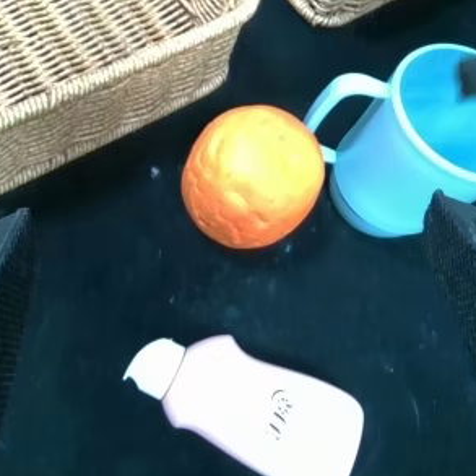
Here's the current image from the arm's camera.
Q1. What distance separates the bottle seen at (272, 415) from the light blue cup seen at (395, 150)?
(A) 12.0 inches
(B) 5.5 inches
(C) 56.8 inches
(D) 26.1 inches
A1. (B)

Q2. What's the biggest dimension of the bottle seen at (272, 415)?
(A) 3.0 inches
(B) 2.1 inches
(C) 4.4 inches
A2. (C)

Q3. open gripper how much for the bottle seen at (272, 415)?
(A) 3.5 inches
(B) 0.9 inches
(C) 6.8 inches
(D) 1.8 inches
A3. (D)

